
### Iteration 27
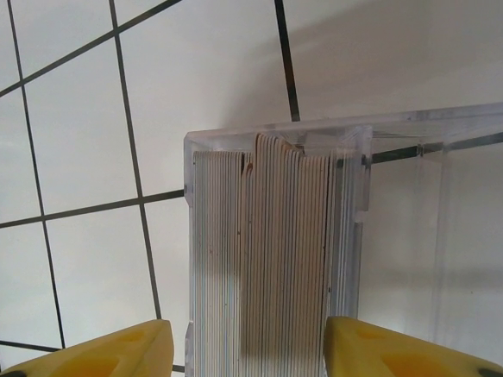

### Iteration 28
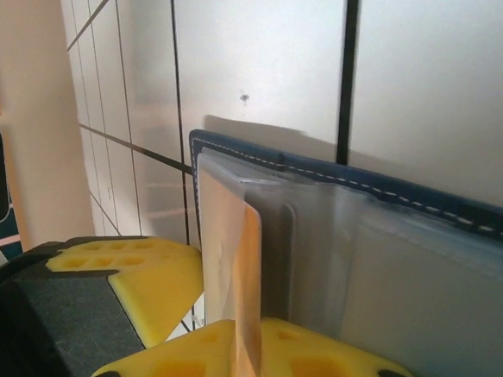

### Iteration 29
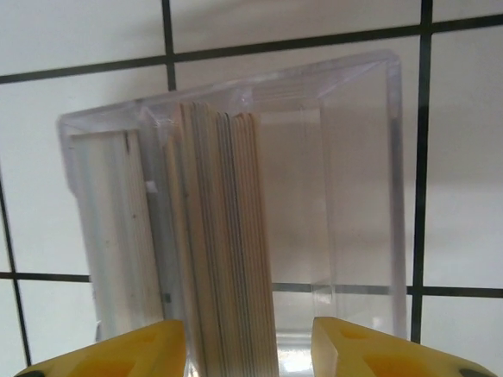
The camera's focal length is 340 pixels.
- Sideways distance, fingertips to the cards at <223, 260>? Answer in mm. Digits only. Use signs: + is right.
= -6
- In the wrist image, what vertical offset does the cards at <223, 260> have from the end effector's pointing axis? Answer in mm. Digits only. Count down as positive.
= -25
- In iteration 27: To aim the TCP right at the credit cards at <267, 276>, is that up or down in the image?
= up
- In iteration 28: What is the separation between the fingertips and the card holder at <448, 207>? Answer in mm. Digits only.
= 60
